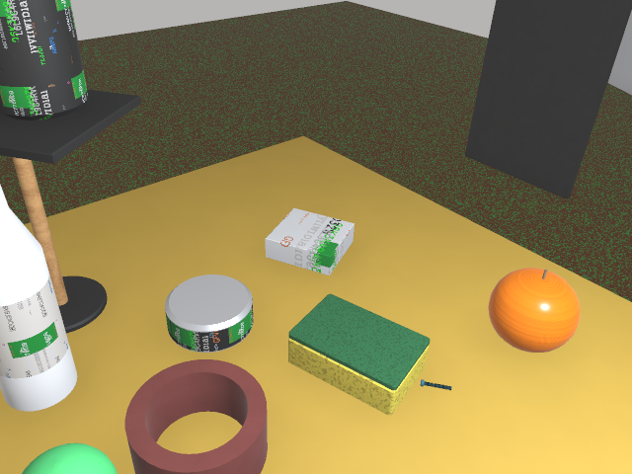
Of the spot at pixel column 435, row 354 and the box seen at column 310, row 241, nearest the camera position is the spot at pixel column 435, row 354.
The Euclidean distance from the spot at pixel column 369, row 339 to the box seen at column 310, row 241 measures 17.9 centimeters.
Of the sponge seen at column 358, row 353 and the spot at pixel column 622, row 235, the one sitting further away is the spot at pixel column 622, row 235.
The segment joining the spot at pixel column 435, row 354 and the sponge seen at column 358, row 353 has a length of 9.8 centimeters.
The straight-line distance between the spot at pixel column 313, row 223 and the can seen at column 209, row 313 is 20.2 centimeters.
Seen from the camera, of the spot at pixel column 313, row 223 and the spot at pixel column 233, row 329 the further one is the spot at pixel column 313, row 223.
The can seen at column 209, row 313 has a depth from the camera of 53.8 centimeters.
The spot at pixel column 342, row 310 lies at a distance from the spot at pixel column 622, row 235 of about 232.9 centimeters.
